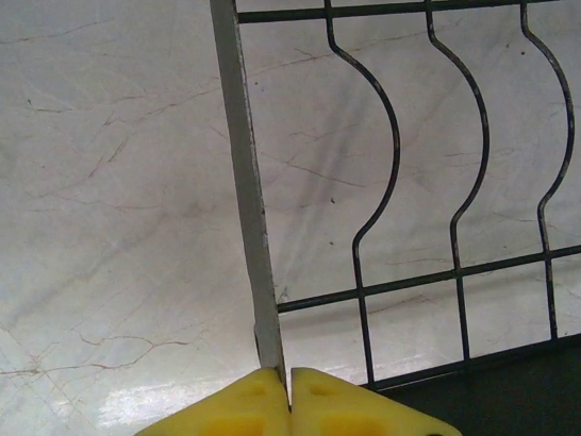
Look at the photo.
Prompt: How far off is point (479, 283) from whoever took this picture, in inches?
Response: Approximately 6.8 in

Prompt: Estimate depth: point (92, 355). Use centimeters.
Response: Approximately 14.4 cm

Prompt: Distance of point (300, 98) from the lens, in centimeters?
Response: Approximately 15.4 cm

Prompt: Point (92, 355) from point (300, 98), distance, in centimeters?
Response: Approximately 11.8 cm

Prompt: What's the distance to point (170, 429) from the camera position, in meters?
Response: Approximately 0.064 m

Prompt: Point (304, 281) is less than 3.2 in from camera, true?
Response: Nope

